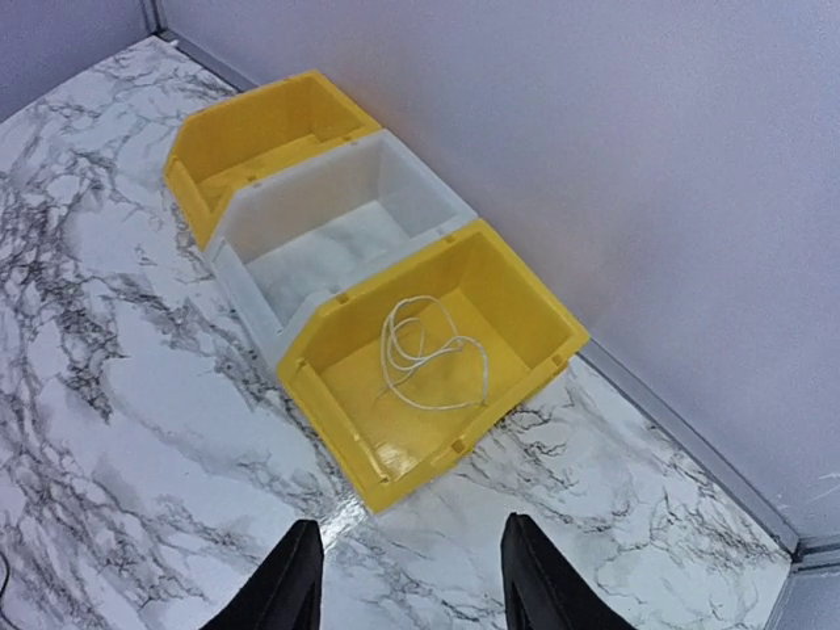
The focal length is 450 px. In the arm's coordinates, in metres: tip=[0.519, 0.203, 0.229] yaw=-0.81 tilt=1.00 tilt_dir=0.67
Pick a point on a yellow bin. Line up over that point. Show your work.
Yellow bin: pixel (391, 446)
Where the gripper would land: (366, 550)
Gap right in the picture ≈ 0.017 m
Gap up in the picture ≈ 0.075 m
Picture right, in the arm's axes = (cos(yaw), sin(yaw)) = (cos(-0.81), sin(-0.81)) = (0.689, -0.724)
Picture up, in the arm's axes = (-sin(yaw), cos(yaw)) = (0.724, 0.689)
Move = gap right × picture right + gap up × picture up = 0.017 × (0.689, -0.724) + 0.075 × (0.724, 0.689) = (0.066, 0.039) m
Goal = tip + move = (0.519, 0.203) + (0.066, 0.039) = (0.585, 0.242) m
Length of the move = √(0.066² + 0.039²) = 0.077 m
Lined up already (within 0.02 m)? 0.077 ≥ 0.02, so no
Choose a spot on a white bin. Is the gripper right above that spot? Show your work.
White bin: pixel (324, 223)
Where the gripper would land: (366, 550)
Gap right in the picture ≈ -0.048 m
Gap up in the picture ≈ 0.273 m
Picture right, in the arm's axes = (cos(yaw), sin(yaw)) = (cos(-0.81), sin(-0.81)) = (0.689, -0.724)
Picture up, in the arm's axes = (-sin(yaw), cos(yaw)) = (0.724, 0.689)
Move = gap right × picture right + gap up × picture up = -0.048 × (0.689, -0.724) + 0.273 × (0.724, 0.689) = (0.165, 0.223) m
Goal = tip + move = (0.519, 0.203) + (0.165, 0.223) = (0.684, 0.426) m
Length of the move = √(0.165² + 0.223²) = 0.277 m
Lined up (within 0.02 m)? 0.277 ≥ 0.02, so no
